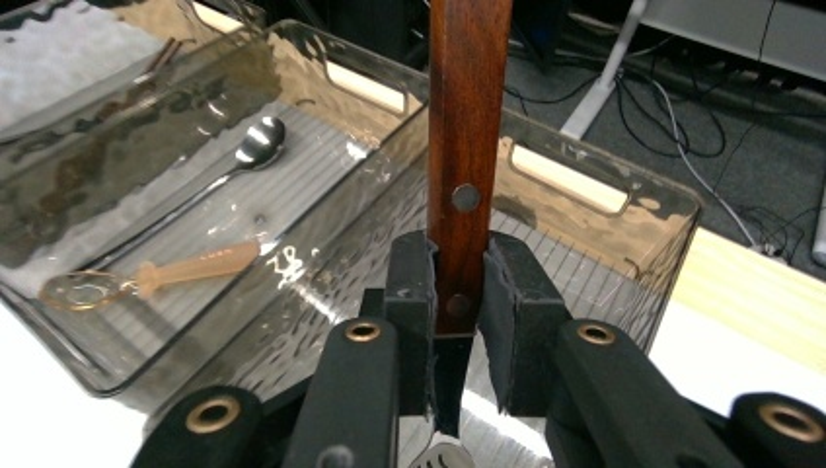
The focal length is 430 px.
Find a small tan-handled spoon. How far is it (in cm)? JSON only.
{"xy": [154, 275], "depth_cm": 27.2}
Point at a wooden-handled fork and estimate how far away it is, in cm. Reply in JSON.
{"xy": [466, 147], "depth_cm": 8.2}
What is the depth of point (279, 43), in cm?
35.5
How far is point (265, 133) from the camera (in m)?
0.33
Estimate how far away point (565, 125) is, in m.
1.36
